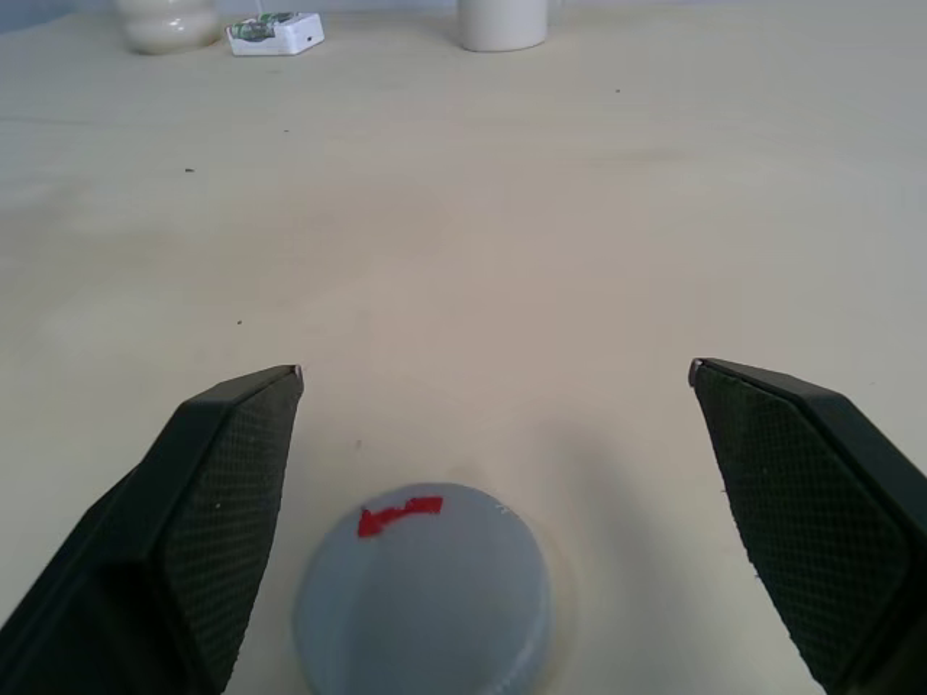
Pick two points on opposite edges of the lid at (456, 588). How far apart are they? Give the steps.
Actual size ≈ 4.9 cm
Endpoints: (299, 588), (549, 588)
Size in the image = 549 - 299 = 250 px
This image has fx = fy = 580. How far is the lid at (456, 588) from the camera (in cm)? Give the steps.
Distance = focal length × actual size / size in the image = 580 × 4.9 / 250 = 11.4 cm
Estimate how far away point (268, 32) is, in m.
0.507
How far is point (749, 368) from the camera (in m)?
0.093
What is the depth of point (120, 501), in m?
0.060
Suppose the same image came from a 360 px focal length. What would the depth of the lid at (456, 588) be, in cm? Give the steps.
Distance = focal length × actual size / size in the image = 360 × 4.9 / 250 = 7.1 cm
